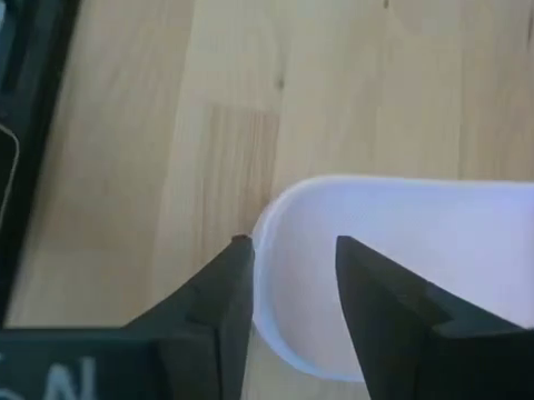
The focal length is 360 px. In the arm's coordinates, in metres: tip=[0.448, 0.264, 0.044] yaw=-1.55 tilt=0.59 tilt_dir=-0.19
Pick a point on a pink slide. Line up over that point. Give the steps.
Pink slide: at (278, 261)
Where the gripper would land: (278, 264)
Gap right in the picture ≈ 0.000 m
Gap up in the picture ≈ 0.001 m
Picture right, in the arm's axes = (cos(yaw), sin(yaw)) = (cos(-1.55), sin(-1.55)) = (0.021, -1.000)
Picture up, in the arm's axes = (-sin(yaw), cos(yaw)) = (1.000, 0.021)
Move = gap right * picture right + gap up * picture up = 0.000 * (0.021, -1.000) + 0.001 * (1.000, 0.021) = (0.001, 0.000) m
New position = tip + move = (0.448, 0.264) + (0.001, 0.000) = (0.449, 0.264) m
Length of the move = sqrt(0.001^2 + 0.000^2) = 0.001 m
Already lined up (within 0.02 m)? 0.001 < 0.02, so yes
